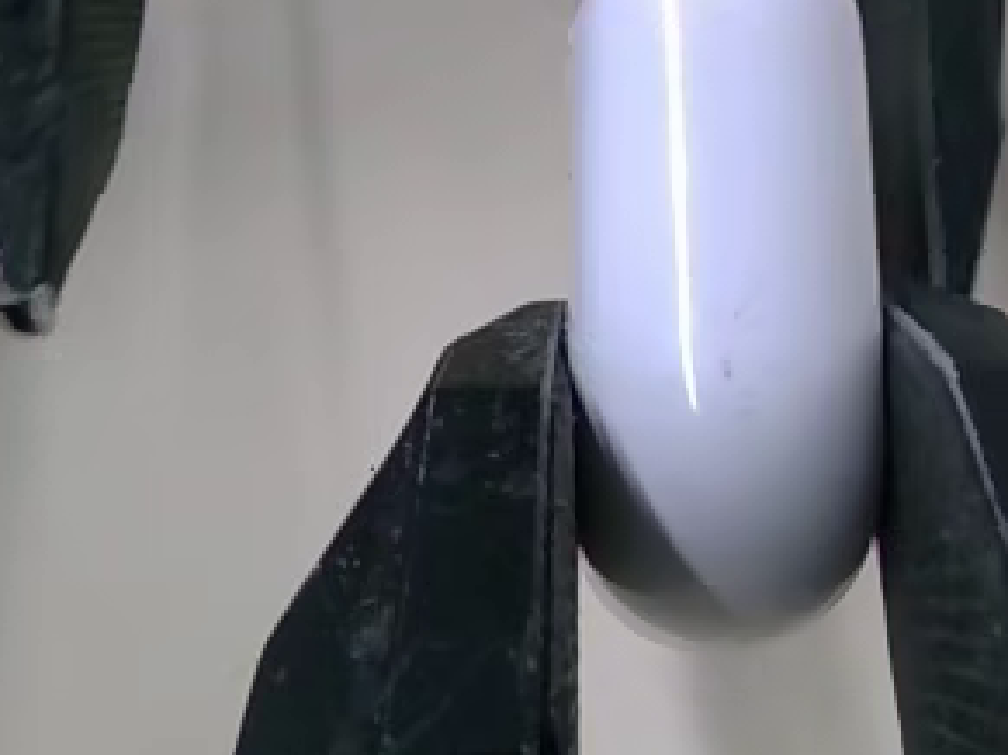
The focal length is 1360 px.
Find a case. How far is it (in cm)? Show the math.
Position in the image: (722, 230)
Endpoints: (576, 266), (878, 266)
Span in the image = 878 - 576 = 302 px
Real span ≈ 2.0 cm
Depth = focal length × real span / span in the image = 1360 × 2.0 / 302 = 9.0 cm
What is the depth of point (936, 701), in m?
0.074
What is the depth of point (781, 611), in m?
0.082
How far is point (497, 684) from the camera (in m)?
0.061
